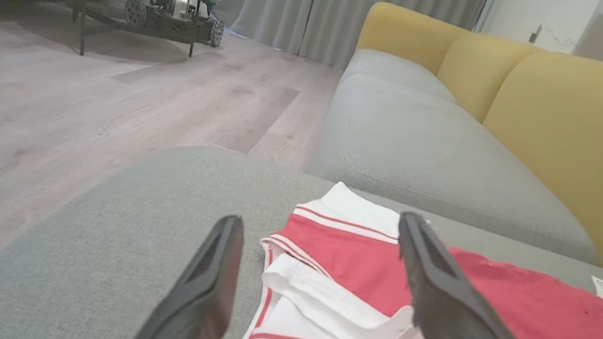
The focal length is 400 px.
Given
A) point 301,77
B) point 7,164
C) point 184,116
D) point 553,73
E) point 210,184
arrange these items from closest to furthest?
point 210,184, point 7,164, point 553,73, point 184,116, point 301,77

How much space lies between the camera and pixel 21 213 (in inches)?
35.21

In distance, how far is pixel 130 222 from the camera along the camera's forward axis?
0.37 m

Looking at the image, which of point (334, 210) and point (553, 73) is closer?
point (334, 210)

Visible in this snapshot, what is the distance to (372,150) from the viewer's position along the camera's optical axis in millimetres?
784

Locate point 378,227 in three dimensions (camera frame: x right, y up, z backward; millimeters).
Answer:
(89, -67, -454)

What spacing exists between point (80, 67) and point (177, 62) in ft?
1.93

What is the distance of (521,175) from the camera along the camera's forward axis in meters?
0.92

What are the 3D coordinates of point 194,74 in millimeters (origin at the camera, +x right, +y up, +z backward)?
(-574, 512, -2124)

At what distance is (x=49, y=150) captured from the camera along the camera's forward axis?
1.13m

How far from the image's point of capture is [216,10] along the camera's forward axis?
362.0cm

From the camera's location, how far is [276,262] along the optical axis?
320 mm

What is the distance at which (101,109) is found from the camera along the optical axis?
142.4cm

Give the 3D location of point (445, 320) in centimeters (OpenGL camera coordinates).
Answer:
(2.8, -2.9, -7.5)

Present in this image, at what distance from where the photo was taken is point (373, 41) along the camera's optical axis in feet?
8.78

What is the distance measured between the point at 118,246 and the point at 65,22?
250.5 centimetres

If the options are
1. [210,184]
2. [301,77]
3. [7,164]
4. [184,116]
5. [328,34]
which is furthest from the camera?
[328,34]

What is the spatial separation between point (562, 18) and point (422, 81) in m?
0.81

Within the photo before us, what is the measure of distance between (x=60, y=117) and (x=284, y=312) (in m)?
1.31

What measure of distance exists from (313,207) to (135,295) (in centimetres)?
21.3

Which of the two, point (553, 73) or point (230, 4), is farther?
point (230, 4)

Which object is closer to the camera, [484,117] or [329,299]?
[329,299]

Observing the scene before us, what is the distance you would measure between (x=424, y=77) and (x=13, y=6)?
7.891 ft
